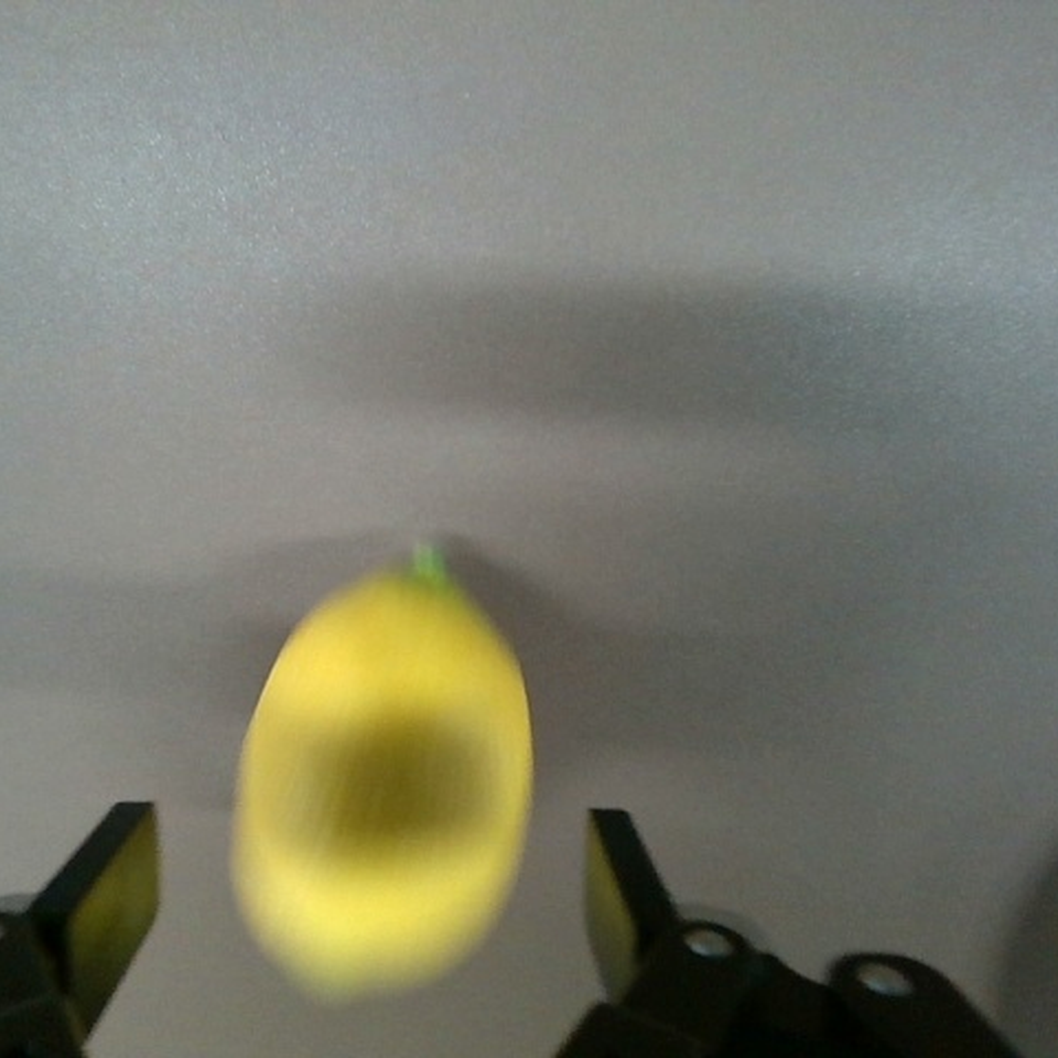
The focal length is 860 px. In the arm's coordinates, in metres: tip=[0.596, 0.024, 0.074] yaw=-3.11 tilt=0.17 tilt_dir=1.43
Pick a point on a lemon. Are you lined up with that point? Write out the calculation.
Lemon: at (386, 748)
Where the gripper would land: (377, 823)
Gap right in the picture ≈ 0.001 m
Gap up in the picture ≈ 0.013 m
Picture right, in the arm's axes = (cos(yaw), sin(yaw)) = (cos(-3.11), sin(-3.11)) = (-1.000, -0.032)
Picture up, in the arm's axes = (-sin(yaw), cos(yaw)) = (0.032, -1.000)
Move = gap right × picture right + gap up × picture up = 0.001 × (-1.000, -0.032) + 0.013 × (0.032, -1.000) = (-0.001, -0.013) m
New position = tip + move = (0.596, 0.024) + (-0.001, -0.013) = (0.595, 0.011) m
Length of the move = √((-0.001)² + (-0.013)²) = 0.013 m
Lined up (within 0.02 m)? 0.013 < 0.02, so yes
